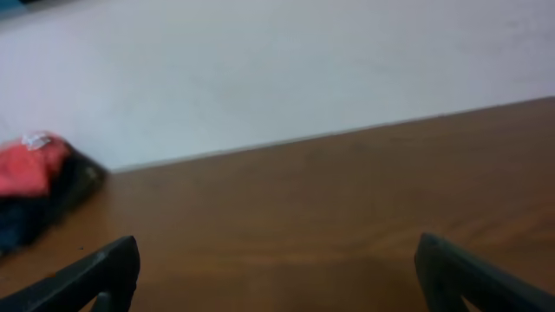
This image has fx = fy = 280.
Depth check: is the red shirt at (24, 165) in front of the spot at pixel (63, 159) from the camera's point of view?
[A] No [B] Yes
Answer:
B
Depth check: is the spot at pixel (323, 107) in front of the spot at pixel (302, 201) from the camera's point of view?
[A] Yes [B] No
Answer:
B
Depth check: is the spot at pixel (349, 16) in front of the spot at pixel (35, 68) from the camera's point of view?
[A] Yes [B] No
Answer:
A
Is the spot at pixel (368, 138) less than 0.93 m away from where the picture was taken?
[A] No [B] Yes
Answer:
B
Give the depth of the spot at pixel (266, 61) relative to the camera.
[A] 0.547 m [B] 0.307 m [C] 0.172 m [D] 0.097 m
Answer:
A
